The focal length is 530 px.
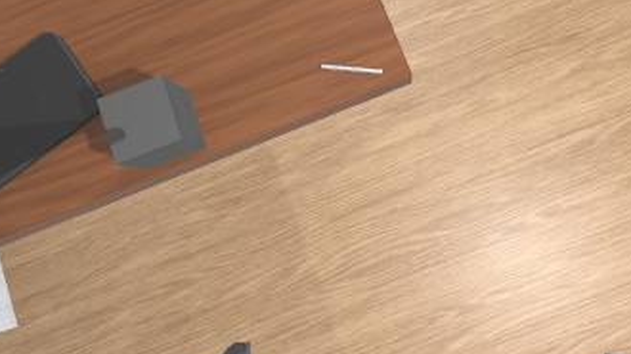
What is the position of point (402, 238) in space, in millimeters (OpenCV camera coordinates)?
(199, 133, 1186)

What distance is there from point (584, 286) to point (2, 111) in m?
1.113

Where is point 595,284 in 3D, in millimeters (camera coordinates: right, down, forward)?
(609, 229, 1112)

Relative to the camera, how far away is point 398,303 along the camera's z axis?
117.9 centimetres

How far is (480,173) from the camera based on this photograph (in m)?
1.165

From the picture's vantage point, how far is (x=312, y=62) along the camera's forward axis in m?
0.379

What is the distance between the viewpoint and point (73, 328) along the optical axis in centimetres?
129.6

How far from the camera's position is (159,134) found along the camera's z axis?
34.6 centimetres

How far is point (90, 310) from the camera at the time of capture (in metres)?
1.292

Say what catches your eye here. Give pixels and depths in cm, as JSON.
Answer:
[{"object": "cube", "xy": [152, 123], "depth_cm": 34.7}]

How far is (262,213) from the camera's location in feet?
4.072

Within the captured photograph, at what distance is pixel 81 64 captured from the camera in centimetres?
40.7
